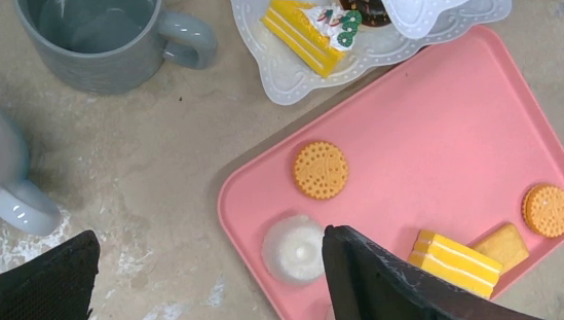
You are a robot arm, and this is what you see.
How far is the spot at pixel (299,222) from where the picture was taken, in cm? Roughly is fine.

Close to 35 cm.

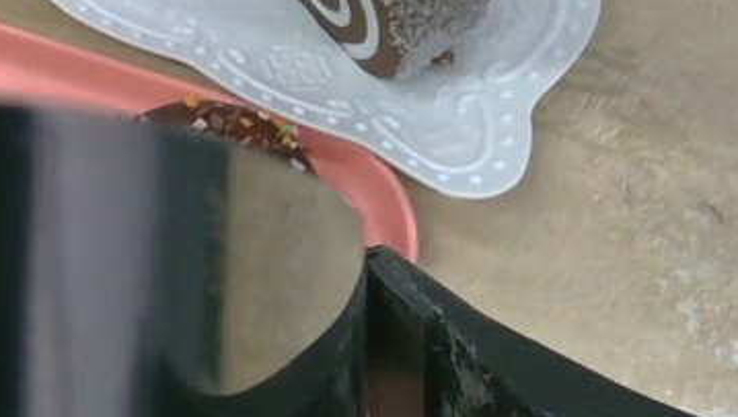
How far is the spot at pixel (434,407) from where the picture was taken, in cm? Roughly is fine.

Close to 11 cm.

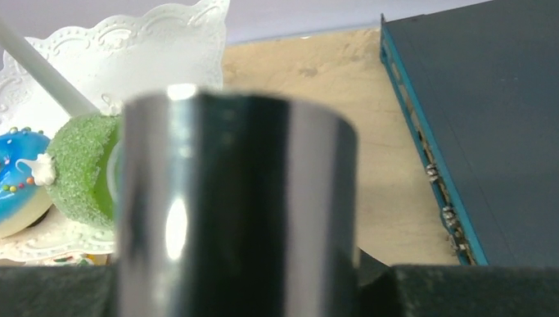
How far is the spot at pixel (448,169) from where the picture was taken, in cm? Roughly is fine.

Close to 27 cm.

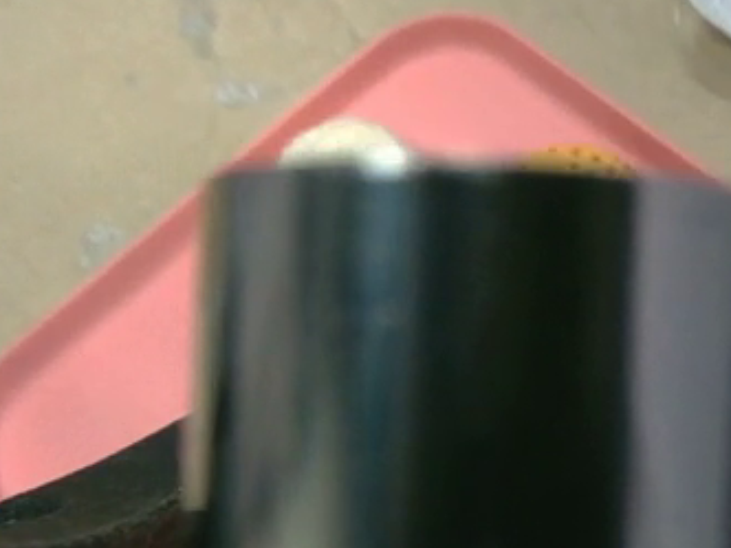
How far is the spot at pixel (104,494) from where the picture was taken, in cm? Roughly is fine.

Close to 9 cm.

